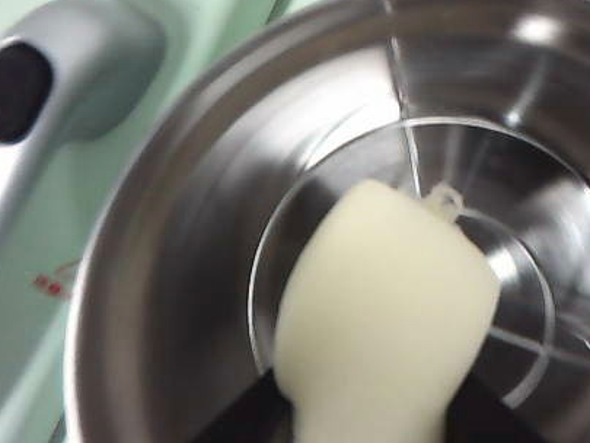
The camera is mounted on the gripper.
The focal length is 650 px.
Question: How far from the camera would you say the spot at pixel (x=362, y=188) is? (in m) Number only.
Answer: 0.101

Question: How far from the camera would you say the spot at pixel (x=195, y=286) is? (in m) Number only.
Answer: 0.160

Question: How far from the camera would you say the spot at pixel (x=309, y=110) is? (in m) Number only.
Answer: 0.156

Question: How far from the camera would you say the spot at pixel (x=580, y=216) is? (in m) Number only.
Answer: 0.163

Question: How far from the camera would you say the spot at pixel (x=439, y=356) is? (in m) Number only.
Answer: 0.093

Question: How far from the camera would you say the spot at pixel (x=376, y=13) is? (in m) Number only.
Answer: 0.132

